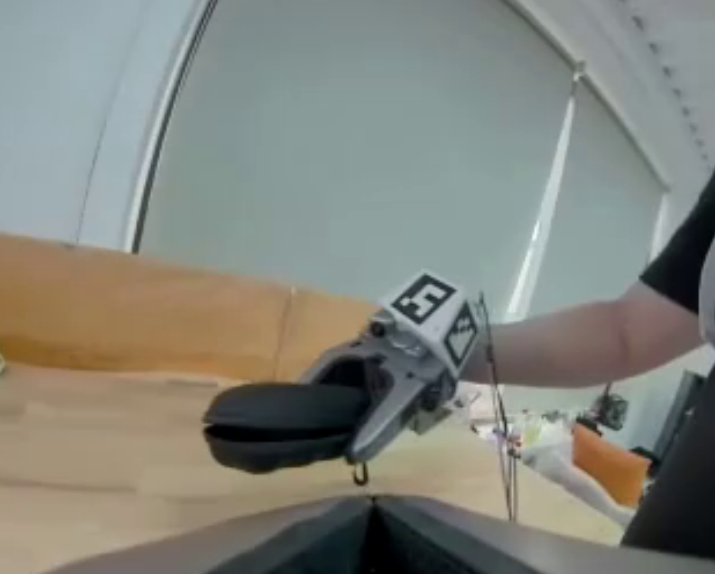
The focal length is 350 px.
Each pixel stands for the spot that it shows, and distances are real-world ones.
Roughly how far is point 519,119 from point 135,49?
1.500m

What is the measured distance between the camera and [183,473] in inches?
17.27

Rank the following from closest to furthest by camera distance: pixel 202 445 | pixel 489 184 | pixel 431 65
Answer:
pixel 202 445, pixel 431 65, pixel 489 184

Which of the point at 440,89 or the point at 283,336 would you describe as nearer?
the point at 283,336

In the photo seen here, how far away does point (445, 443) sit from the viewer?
0.761m

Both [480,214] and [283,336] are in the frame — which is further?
[480,214]

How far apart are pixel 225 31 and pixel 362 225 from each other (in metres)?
0.745

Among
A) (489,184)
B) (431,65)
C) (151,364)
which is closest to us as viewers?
(151,364)

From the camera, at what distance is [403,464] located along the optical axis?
2.050ft

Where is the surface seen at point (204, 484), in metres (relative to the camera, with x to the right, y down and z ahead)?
(-0.222, 0.279, 0.429)

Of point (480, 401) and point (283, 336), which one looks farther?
point (480, 401)

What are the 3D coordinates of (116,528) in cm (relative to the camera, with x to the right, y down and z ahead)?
(-28.0, 26.9, 29.7)

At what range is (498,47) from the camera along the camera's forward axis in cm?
135.1

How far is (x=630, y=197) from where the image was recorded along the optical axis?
208.6cm

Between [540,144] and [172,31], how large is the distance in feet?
5.208

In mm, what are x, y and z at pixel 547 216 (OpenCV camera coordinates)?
(965, -378, 1657)

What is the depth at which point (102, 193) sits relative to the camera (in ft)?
2.232

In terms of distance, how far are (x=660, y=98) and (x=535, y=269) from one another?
150.2 cm

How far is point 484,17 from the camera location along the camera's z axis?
1291mm

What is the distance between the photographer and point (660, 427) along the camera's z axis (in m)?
2.572

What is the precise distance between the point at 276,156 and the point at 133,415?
2.649 feet

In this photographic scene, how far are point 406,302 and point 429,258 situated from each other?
105.5cm

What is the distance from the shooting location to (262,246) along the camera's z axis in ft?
3.456
